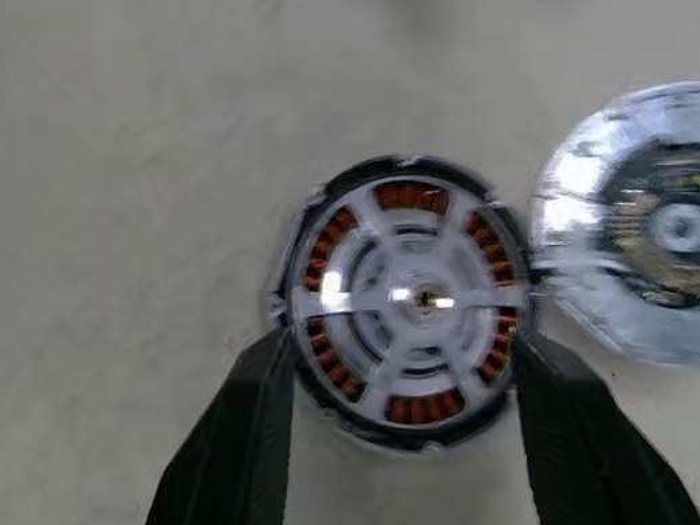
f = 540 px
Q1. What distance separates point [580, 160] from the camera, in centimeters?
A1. 16.8 centimeters

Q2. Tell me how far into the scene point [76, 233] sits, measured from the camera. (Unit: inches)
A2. 5.4 inches

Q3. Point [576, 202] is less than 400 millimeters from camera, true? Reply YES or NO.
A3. YES

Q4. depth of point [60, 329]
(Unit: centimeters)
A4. 13.1 centimeters

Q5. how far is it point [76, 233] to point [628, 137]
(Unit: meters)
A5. 0.165 meters

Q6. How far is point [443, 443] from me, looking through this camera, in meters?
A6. 0.145 meters

